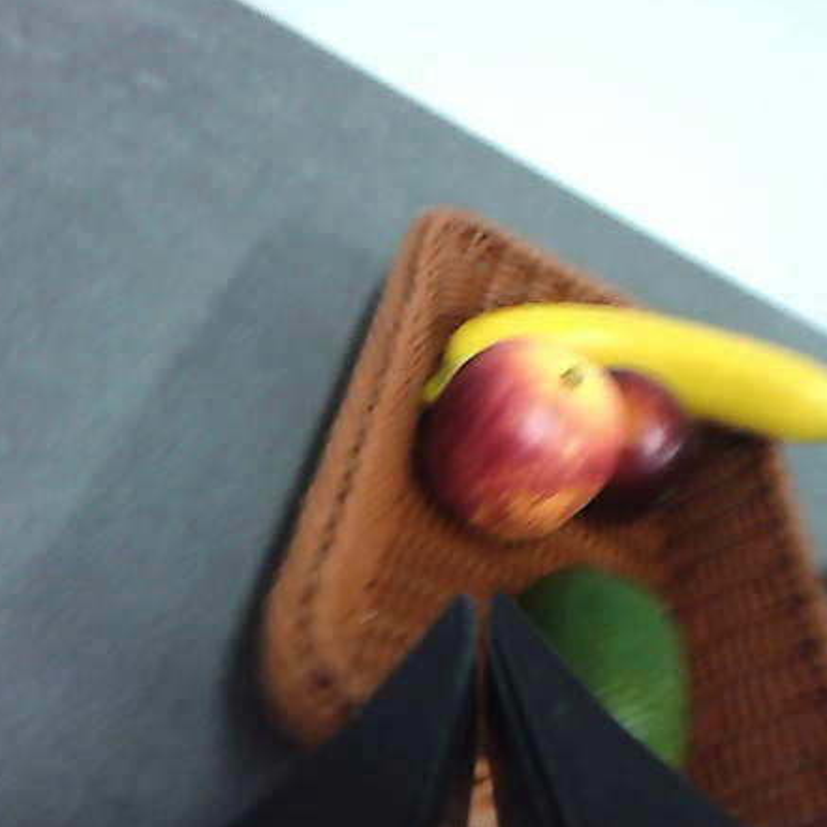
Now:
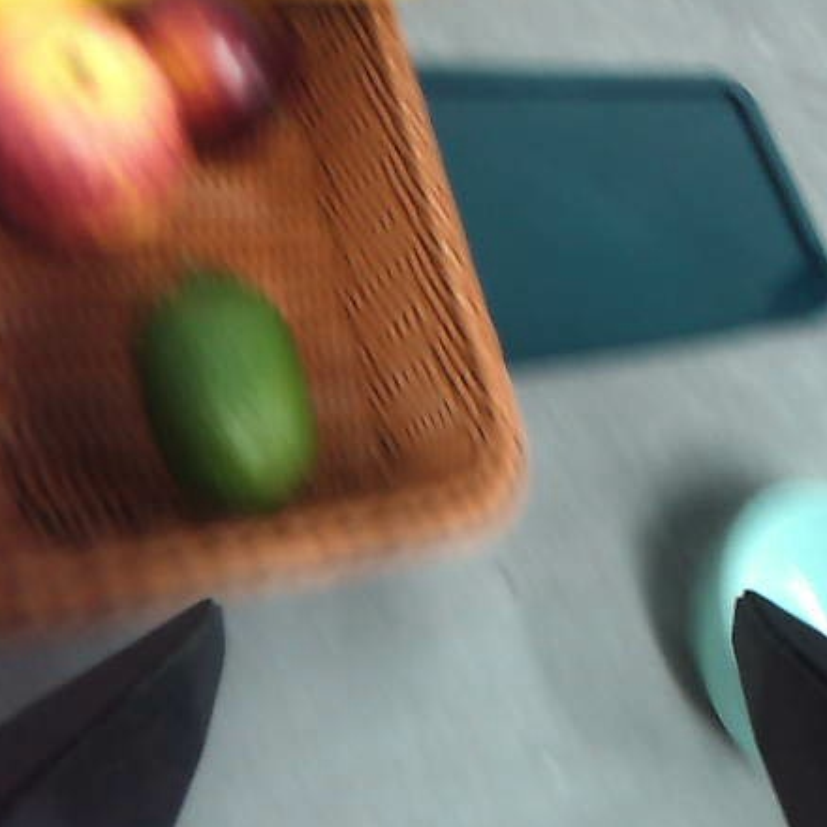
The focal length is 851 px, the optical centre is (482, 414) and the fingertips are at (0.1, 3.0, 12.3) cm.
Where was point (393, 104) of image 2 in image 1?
[780, 531]
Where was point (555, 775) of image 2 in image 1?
out of view
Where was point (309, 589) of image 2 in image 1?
out of view
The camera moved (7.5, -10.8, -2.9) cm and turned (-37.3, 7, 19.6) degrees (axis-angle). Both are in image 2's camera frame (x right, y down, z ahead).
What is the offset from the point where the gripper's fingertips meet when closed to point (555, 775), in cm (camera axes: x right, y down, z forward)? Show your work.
In image 1: out of view, so can't triangulate
Estimated depth ≈ 32.4 cm
Right of the camera = (x - centre x) × depth / focal length = (555 - 482) × 32.4 / 851 = 2.8 cm
Down from the camera = (y - centre y) × depth / focal length = (775 - 414) × 32.4 / 851 = 13.7 cm
Offset = (right, down, depth) - fingertips = (2.8, 13.7, 32.4) - (0.1, 3.0, 12.3) = (2.7, 10.7, 20.1) cm
Between the fingers? no
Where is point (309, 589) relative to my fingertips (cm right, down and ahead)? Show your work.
In image 1: out of view, so can't triangulate
Estimated depth ≈ 31.6 cm
Right of the camera = (x - centre x) × depth / focal length = (309 - 482) × 31.6 / 851 = -6.4 cm
Down from the camera = (y - centre y) × depth / focal length = (589 - 414) × 31.6 / 851 = 6.5 cm
Offset = (right, down, depth) - fingertips = (-6.4, 6.5, 31.6) - (0.1, 3.0, 12.3) = (-6.5, 3.5, 19.3) cm
Between the fingers? no
